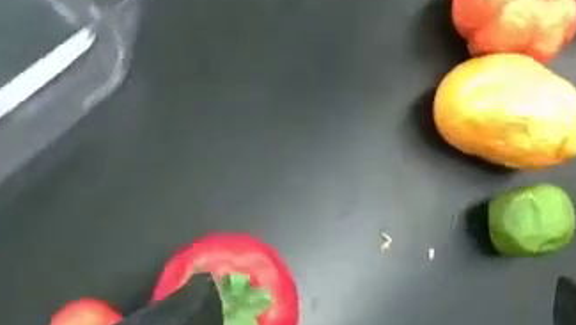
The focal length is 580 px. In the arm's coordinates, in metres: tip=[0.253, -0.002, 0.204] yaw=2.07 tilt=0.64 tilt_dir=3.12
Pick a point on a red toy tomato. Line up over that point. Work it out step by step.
Red toy tomato: pixel (231, 256)
Where the gripper would land: (245, 309)
Gap right in the image ~ -0.005 m
Gap up in the image ~ 0.023 m
Image right, in the arm's axes = (cos(yaw), sin(yaw)) = (cos(2.07), sin(2.07)) = (-0.479, 0.878)
Image up, in the arm's axes = (-sin(yaw), cos(yaw)) = (-0.878, -0.479)
Move = gap right * image right + gap up * image up = -0.005 * (-0.479, 0.878) + 0.023 * (-0.878, -0.479) = (-0.018, -0.015) m
New position = tip + move = (0.253, -0.002) + (-0.018, -0.015) = (0.235, -0.017) m
Distance to move = sqrt((-0.018)**2 + (-0.015)**2) = 0.023 m
Lined up before moving (within 0.02 m)? 0.023 >= 0.02, so no
